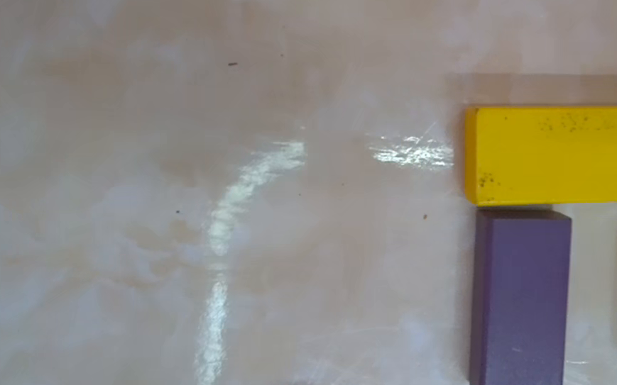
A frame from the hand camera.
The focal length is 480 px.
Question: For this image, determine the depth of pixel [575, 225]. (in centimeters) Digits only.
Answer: 15.7

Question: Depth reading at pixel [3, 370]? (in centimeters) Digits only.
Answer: 17.7

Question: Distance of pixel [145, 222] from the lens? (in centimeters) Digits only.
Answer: 16.7

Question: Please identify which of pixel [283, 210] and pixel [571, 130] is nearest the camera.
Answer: pixel [571, 130]

